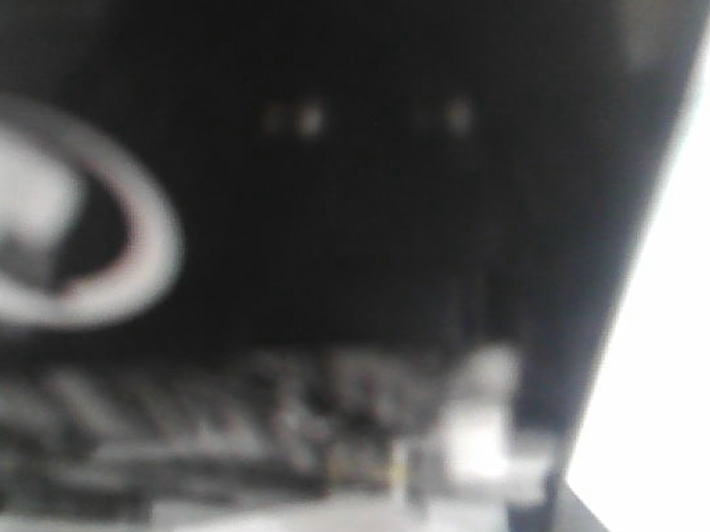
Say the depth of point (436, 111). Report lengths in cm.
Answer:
3.9 centimetres.
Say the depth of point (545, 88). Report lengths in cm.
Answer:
3.8 centimetres.
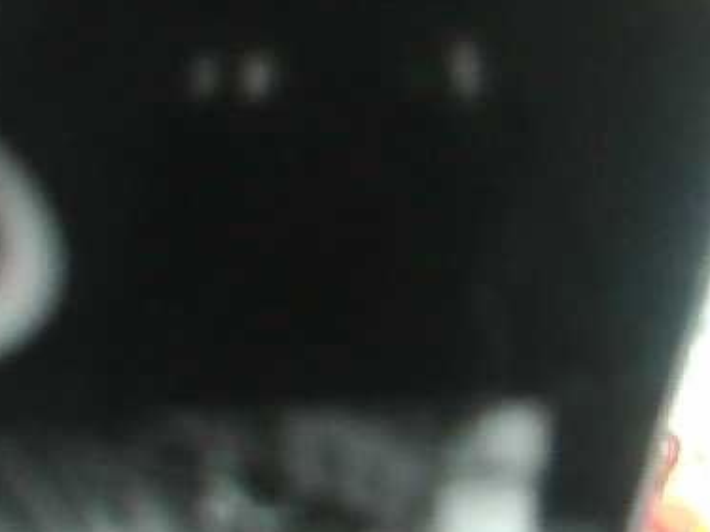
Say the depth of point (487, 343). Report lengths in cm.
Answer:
4.4 centimetres.
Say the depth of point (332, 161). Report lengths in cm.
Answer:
4.1 centimetres.
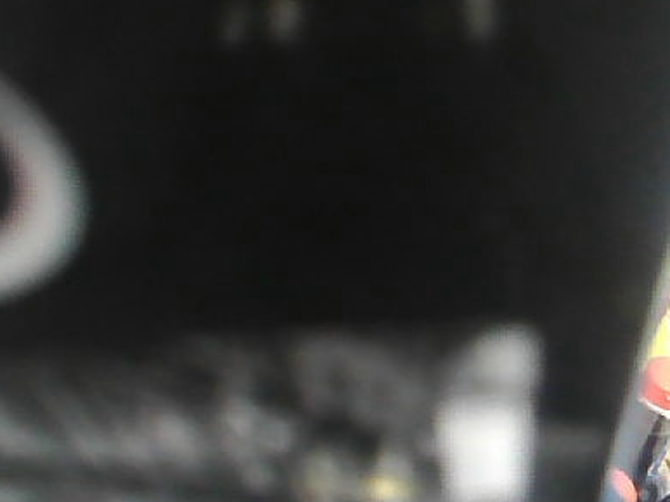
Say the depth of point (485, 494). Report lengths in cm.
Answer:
5.8 centimetres.
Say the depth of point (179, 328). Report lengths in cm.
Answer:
5.1 centimetres.
